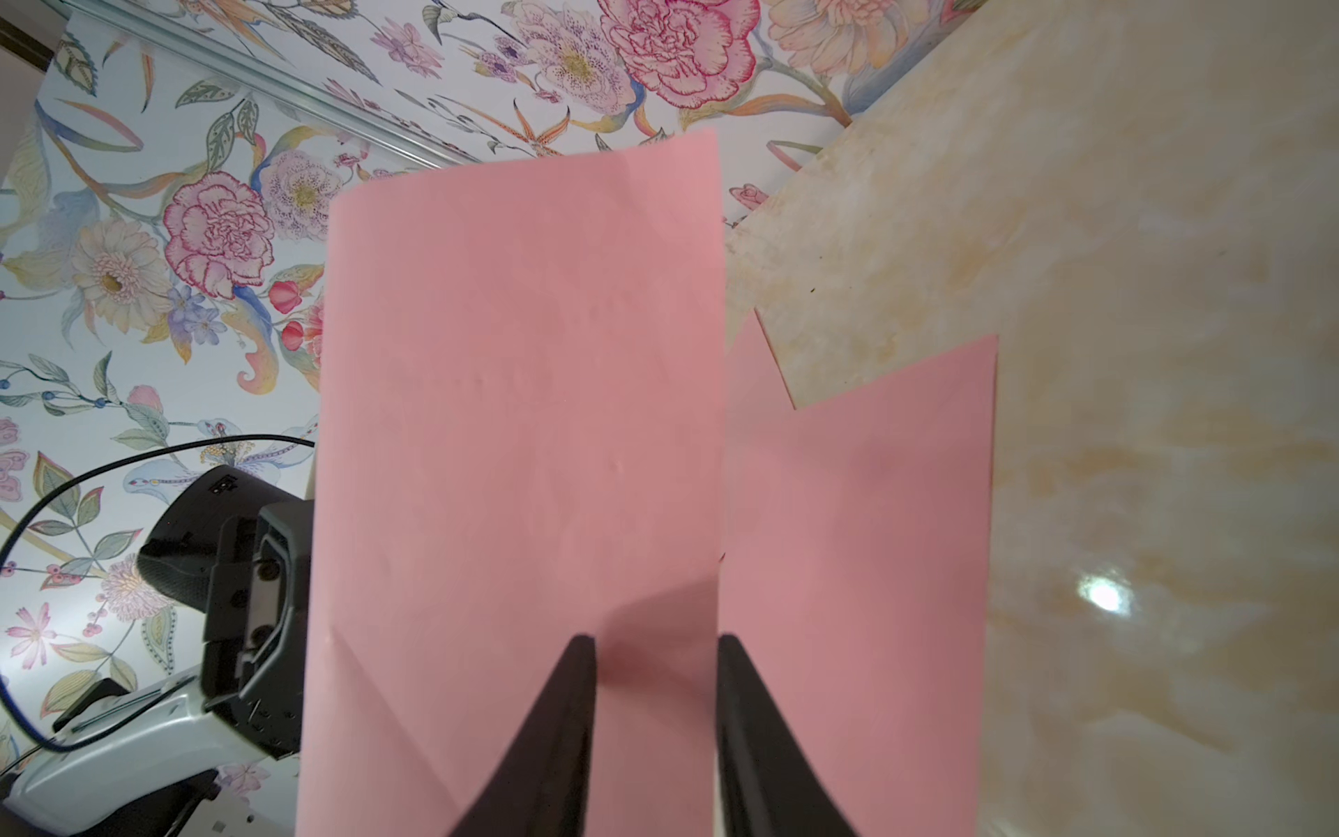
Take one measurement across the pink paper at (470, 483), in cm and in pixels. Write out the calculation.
Actual span ≈ 9.1 cm
Edge pixels: (317, 478), (721, 492)
Span in the image = √((721 − 317)² + (492 − 478)²) = 404 px
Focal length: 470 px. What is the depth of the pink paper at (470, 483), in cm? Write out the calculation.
Depth = focal length × actual span ÷ span in the image = 470 × 9.1 ÷ 404 = 10.6 cm
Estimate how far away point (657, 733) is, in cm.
9.0
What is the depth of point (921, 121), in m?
0.267
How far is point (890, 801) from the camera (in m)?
0.154
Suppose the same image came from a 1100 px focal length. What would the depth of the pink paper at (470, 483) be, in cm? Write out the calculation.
Depth = focal length × actual span ÷ span in the image = 1100 × 9.1 ÷ 404 = 24.8 cm
